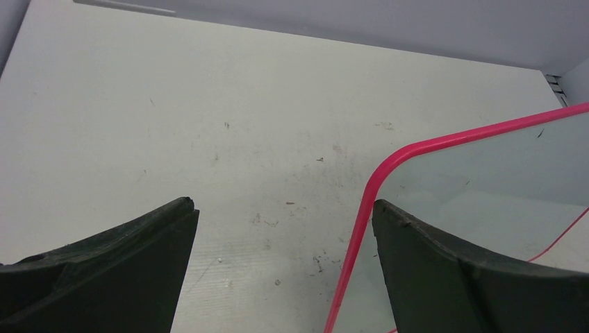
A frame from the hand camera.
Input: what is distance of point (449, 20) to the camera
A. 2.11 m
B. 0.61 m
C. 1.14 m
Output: B. 0.61 m
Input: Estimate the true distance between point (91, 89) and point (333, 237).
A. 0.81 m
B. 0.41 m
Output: B. 0.41 m
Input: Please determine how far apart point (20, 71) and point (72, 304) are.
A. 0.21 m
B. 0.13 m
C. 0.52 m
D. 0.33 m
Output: C. 0.52 m
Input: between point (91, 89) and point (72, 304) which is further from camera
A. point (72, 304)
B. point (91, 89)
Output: B. point (91, 89)
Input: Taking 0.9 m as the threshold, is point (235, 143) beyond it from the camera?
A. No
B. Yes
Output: A. No
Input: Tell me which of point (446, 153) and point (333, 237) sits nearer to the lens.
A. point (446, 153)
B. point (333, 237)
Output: A. point (446, 153)
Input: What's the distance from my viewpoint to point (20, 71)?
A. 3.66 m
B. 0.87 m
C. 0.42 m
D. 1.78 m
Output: C. 0.42 m
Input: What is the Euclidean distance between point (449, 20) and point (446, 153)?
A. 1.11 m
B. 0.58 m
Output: B. 0.58 m
